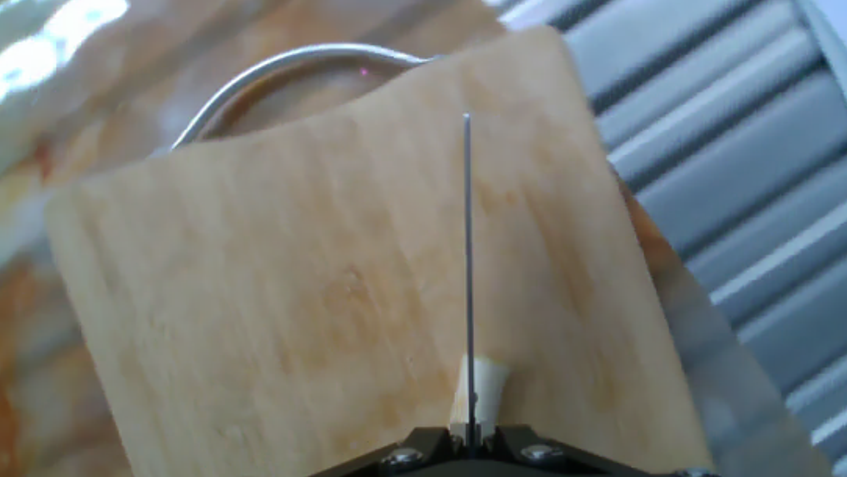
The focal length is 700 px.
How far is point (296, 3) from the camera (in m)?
0.316
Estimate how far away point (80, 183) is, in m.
0.296
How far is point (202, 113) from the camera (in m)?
0.309
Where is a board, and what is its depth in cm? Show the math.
Position in the image: (260, 251)
Opposite edges: (116, 418), (637, 240)
Span in pixels = sqrt((637 - 116)**2 + (418 - 240)**2) = 551 px
Actual span ~ 23.3 cm
Depth = focal length * actual span / span in pixels = 700 * 23.3 / 551 = 29.6 cm
